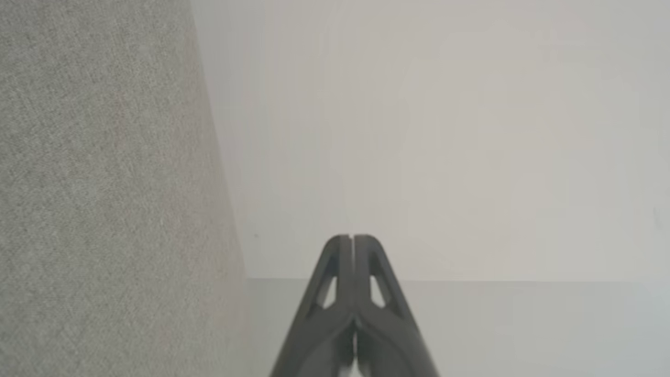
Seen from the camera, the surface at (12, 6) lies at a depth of 17cm.
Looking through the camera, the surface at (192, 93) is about 35cm away.
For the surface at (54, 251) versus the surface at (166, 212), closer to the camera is the surface at (54, 251).
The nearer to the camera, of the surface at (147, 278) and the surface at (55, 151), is the surface at (55, 151).
